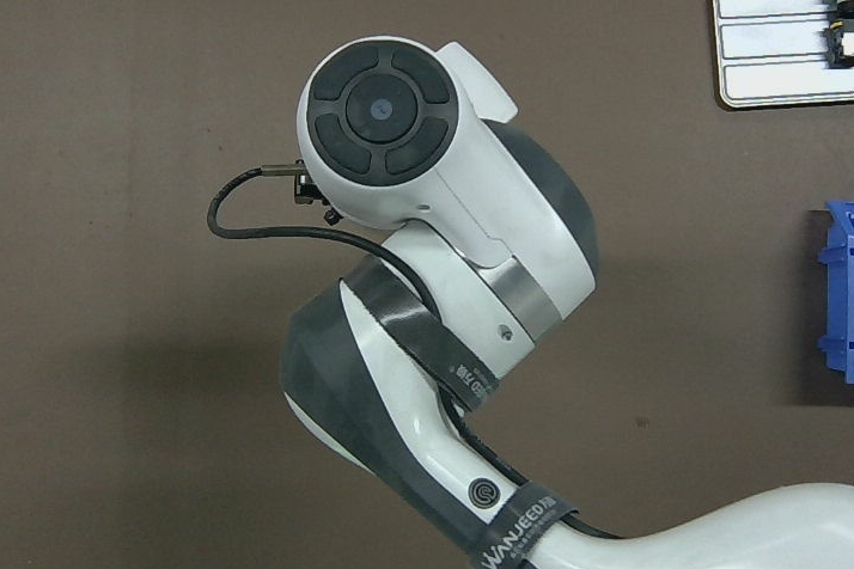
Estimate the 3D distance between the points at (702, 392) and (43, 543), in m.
0.678
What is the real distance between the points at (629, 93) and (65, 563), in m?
0.744
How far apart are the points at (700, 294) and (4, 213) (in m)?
0.725
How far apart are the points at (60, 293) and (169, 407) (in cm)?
16.3
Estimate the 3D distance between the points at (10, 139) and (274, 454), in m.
0.428
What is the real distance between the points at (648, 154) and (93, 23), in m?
0.606
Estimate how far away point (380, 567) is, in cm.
81.9
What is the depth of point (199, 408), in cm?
83.8
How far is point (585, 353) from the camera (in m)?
0.843
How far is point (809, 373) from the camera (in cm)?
84.5
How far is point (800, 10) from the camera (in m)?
0.877
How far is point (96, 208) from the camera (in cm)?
84.8
